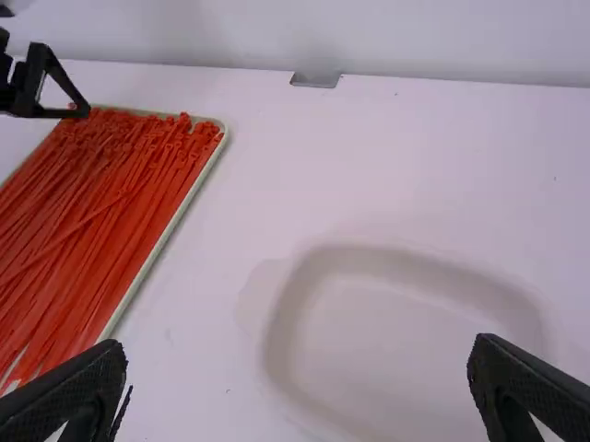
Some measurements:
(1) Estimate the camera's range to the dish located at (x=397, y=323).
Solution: Approximately 28.2 centimetres.
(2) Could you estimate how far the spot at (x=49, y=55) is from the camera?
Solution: Close to 31.2 centimetres.
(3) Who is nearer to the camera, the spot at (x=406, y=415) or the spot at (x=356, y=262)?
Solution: It looks like the spot at (x=406, y=415) is nearer.
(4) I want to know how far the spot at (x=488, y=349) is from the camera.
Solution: I'd estimate 8.6 centimetres.
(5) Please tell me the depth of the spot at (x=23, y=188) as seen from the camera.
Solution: Depth: 43.4 centimetres.
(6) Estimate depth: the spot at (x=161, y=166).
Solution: Looks like 41.4 centimetres.
